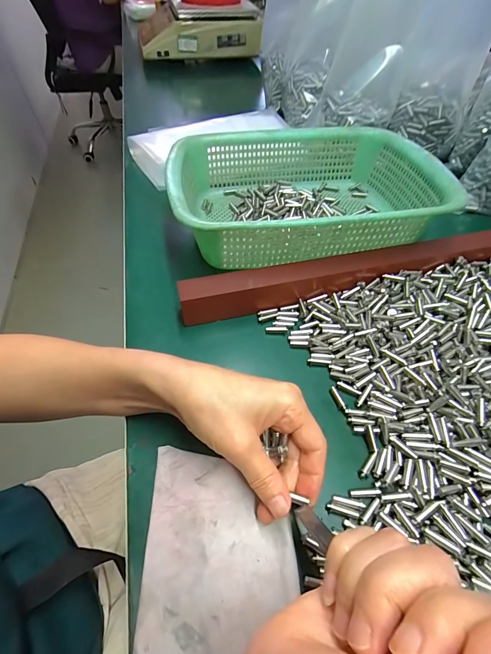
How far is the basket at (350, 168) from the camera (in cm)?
37.8
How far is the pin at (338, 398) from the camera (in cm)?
26.2
